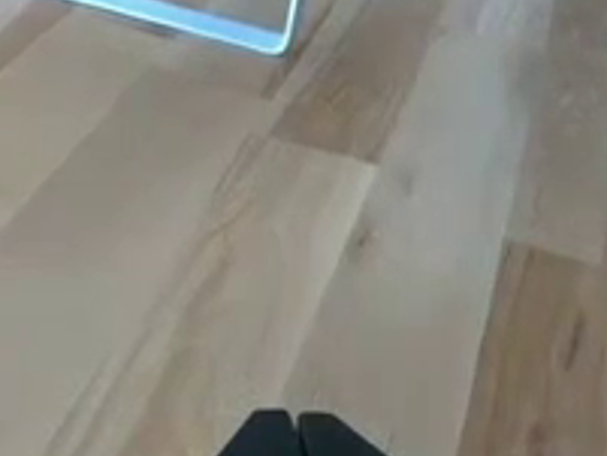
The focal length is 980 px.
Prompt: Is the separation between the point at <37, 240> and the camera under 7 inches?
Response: No

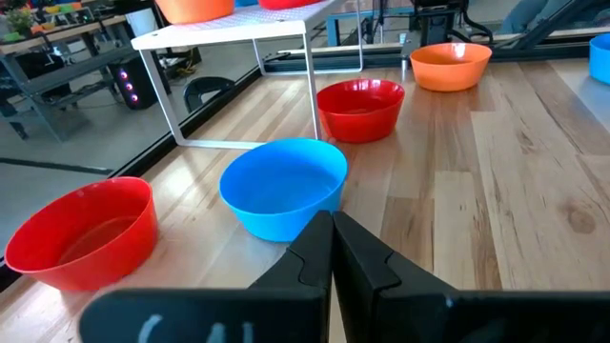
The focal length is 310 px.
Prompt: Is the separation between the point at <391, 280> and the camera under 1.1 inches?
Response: No

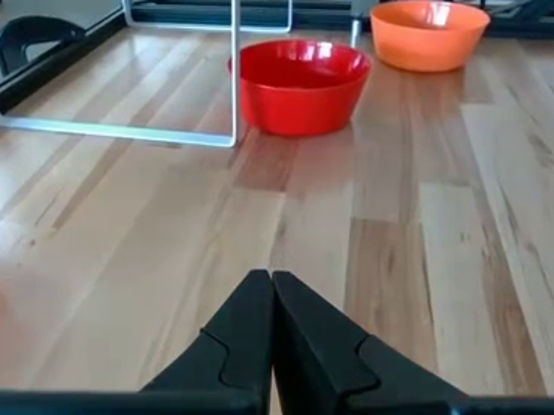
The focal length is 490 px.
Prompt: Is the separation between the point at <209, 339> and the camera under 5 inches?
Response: Yes

